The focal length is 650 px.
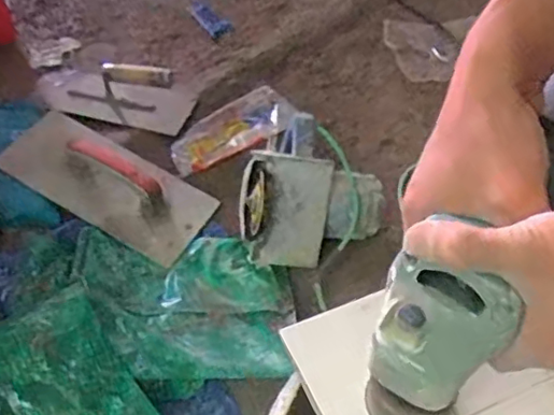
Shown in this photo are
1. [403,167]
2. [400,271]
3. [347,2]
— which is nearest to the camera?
[400,271]

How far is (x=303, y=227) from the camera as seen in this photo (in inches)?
35.88

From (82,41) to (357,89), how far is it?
53.4 centimetres

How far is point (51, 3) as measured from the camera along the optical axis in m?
1.300

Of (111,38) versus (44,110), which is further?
(111,38)

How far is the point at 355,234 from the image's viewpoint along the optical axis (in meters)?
0.941

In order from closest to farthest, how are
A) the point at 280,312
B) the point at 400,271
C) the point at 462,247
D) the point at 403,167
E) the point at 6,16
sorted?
the point at 462,247
the point at 400,271
the point at 280,312
the point at 403,167
the point at 6,16

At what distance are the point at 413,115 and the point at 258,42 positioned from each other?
1.081 ft

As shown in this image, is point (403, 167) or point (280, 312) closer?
point (280, 312)

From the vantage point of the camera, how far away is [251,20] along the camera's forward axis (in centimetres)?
130.2

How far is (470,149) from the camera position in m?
0.360

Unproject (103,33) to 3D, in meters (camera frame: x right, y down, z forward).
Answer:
(-0.339, -0.340, 1.260)

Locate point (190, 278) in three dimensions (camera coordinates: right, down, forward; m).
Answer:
(-0.121, 0.101, 0.905)

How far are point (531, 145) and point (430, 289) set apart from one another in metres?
0.094

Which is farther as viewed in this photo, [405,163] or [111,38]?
[111,38]

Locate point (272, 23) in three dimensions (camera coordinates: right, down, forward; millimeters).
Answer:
(-9, -367, 1297)

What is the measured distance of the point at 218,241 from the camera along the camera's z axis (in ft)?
3.147

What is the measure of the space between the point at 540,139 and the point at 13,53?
108.5cm

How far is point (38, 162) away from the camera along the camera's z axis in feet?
3.088

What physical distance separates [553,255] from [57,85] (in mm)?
1015

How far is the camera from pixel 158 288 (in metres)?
0.878

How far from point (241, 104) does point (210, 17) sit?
265 millimetres

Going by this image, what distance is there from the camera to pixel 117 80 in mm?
1078
